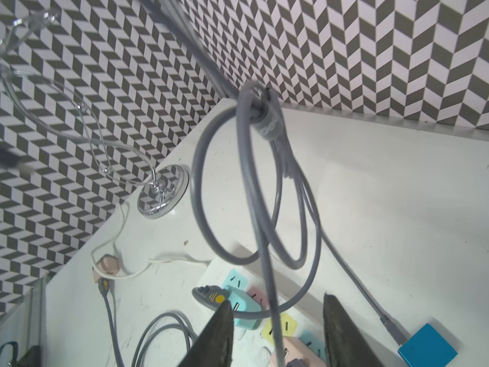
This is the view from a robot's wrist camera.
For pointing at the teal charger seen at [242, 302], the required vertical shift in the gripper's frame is down.
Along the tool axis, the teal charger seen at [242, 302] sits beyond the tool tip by 10.1cm.
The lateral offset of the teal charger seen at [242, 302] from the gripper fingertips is 2.8cm left.
